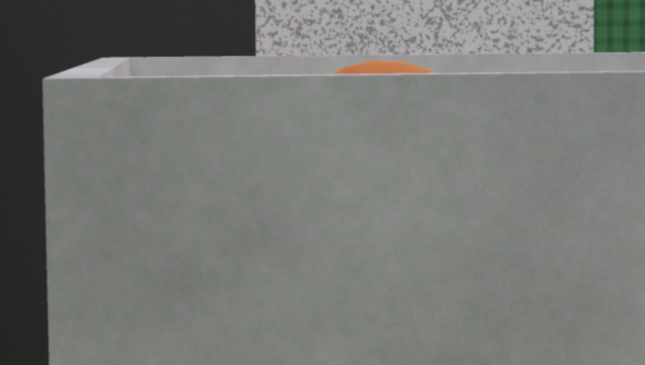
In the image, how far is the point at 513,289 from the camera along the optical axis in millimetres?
313

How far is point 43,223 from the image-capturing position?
39.66 inches

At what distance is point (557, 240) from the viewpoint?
313 mm

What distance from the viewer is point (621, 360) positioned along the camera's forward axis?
31.6 cm

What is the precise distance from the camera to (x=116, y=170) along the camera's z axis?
0.304m

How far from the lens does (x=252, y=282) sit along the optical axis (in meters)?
0.308

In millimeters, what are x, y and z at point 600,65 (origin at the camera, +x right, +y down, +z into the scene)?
(99, -42, 607)

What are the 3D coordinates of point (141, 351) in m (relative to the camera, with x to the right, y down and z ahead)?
(-0.033, 0.031, 0.308)

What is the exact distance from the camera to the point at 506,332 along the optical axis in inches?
12.35

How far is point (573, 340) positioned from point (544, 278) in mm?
13

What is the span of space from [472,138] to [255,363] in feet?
0.188

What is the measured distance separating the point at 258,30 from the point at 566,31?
68.6cm

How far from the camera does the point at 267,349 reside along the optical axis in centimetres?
31.0

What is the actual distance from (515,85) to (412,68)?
128 millimetres

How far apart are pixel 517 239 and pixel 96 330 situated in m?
0.079

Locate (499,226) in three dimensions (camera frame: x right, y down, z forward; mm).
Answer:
(33, 8, 312)

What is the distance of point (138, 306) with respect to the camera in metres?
0.307

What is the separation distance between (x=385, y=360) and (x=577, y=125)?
5.6cm
